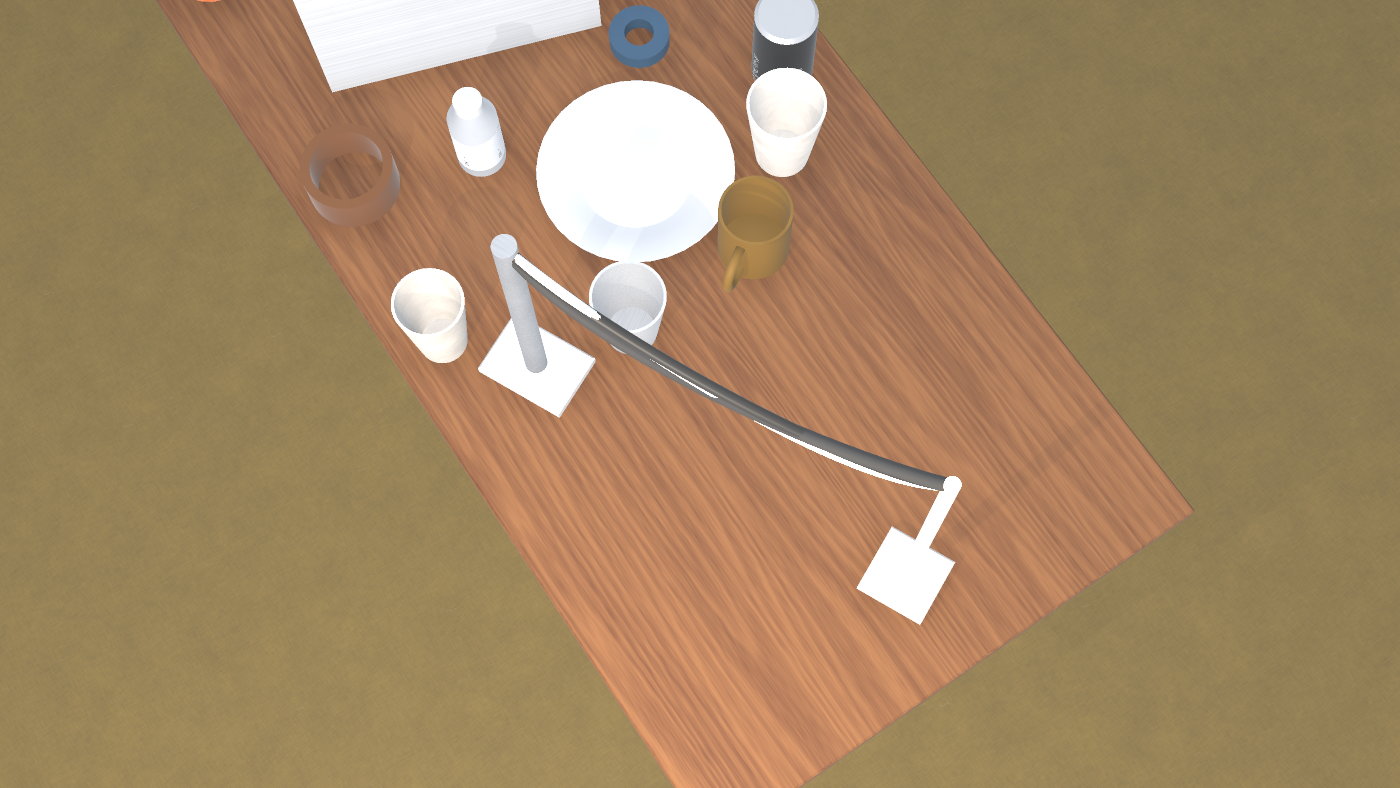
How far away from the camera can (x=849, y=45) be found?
2.949m

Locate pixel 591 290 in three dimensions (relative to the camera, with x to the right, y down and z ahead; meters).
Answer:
(-0.107, -0.102, 1.769)

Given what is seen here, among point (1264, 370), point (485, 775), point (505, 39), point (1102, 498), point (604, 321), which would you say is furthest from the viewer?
point (1264, 370)

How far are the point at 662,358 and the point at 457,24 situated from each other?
20.56 inches

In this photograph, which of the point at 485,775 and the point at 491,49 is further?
the point at 485,775

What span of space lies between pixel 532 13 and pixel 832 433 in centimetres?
54.6

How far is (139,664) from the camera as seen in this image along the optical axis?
2.644 metres

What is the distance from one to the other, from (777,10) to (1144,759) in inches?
51.98

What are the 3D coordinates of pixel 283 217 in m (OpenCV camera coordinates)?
(-0.661, -0.280, 2.859)

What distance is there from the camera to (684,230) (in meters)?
1.879

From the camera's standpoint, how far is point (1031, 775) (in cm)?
259.2

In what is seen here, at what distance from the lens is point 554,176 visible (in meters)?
1.898

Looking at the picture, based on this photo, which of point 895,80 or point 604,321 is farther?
point 895,80

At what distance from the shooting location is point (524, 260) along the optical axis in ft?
5.076

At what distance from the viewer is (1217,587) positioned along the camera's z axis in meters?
2.675

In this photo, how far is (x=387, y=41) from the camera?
1.876m

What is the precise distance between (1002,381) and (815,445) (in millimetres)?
380

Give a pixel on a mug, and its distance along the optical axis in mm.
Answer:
(753,221), 1892 mm
